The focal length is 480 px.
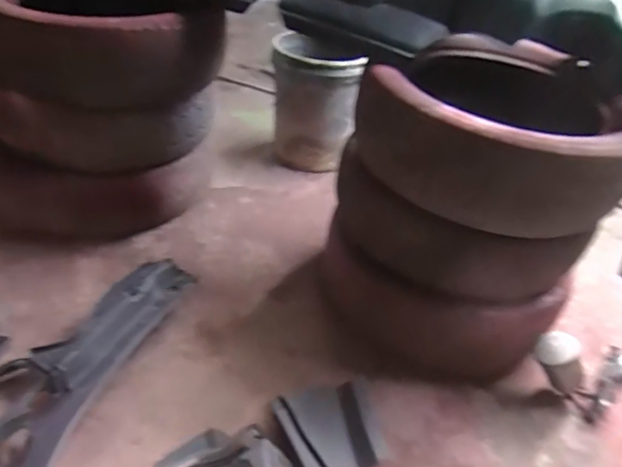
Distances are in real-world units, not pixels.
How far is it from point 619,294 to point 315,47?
1.13m

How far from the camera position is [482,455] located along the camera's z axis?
88.8 centimetres

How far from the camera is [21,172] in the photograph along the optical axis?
1.17 metres

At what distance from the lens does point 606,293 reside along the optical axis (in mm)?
1302

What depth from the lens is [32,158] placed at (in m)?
1.16

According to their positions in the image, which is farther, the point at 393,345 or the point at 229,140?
the point at 229,140

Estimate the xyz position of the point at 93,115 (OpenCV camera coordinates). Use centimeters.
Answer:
(-50.1, -27.3, 111.2)

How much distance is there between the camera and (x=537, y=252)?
2.862 ft

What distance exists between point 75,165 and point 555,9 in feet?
3.62

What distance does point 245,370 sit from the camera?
0.98 meters

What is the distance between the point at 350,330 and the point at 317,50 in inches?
36.83

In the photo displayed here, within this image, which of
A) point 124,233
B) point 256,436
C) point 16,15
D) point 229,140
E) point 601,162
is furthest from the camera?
point 229,140

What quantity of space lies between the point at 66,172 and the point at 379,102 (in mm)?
757

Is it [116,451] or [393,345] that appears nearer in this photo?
[116,451]

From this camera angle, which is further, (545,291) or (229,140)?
(229,140)

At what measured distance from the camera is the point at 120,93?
107.6cm

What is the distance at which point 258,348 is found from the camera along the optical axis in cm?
101.1

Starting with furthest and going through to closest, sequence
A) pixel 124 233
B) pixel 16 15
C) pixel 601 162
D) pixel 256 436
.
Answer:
pixel 124 233 > pixel 16 15 > pixel 256 436 > pixel 601 162

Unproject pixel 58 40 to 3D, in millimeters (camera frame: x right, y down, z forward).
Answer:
(-503, -385, 960)

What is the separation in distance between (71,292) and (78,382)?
0.32 metres

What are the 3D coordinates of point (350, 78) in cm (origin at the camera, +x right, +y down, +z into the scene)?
(11.2, -44.0, 137.4)

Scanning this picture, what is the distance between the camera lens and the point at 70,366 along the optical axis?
85.5 centimetres

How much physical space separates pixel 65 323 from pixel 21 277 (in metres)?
0.19
